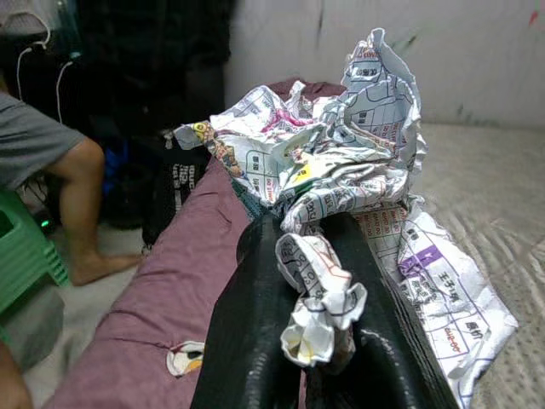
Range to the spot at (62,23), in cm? 128.1 cm
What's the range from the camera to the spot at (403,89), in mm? 110 mm
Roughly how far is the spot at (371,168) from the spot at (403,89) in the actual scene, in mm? 33 mm
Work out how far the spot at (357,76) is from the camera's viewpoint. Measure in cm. 12.6 cm
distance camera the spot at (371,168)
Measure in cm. 9.6 cm
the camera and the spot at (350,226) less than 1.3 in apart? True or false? false
